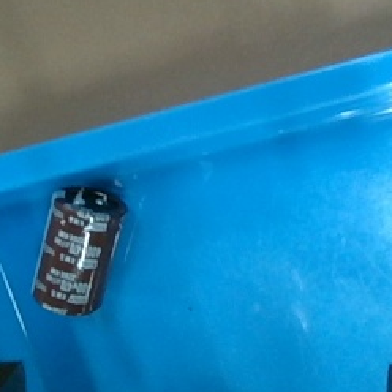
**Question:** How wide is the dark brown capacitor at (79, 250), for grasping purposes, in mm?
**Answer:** Best guess: 27 millimetres.

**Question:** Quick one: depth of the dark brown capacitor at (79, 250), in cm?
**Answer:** The depth is 23.8 centimetres.

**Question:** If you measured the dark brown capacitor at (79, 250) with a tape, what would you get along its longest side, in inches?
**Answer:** That's around 2.0 inches.

